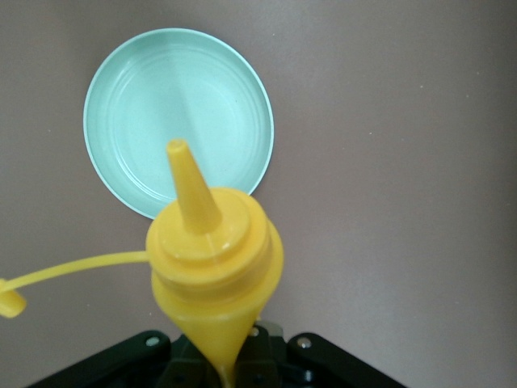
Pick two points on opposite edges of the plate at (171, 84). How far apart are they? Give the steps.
Real size ~ 19.6 cm
Opposite edges: (86, 141), (267, 95)
Size in pixels = sqrt((267 - 86)**2 + (141 - 95)**2) = 187 px
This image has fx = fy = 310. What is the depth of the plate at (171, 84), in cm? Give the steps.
Depth = focal length * real size / size in pixels = 310 * 19.6 / 187 = 32.5 cm
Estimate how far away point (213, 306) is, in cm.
9.5
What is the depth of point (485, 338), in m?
0.392
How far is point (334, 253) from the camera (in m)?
0.373
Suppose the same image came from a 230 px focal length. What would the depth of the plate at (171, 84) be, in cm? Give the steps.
Depth = focal length * real size / size in pixels = 230 * 19.6 / 187 = 24.1 cm
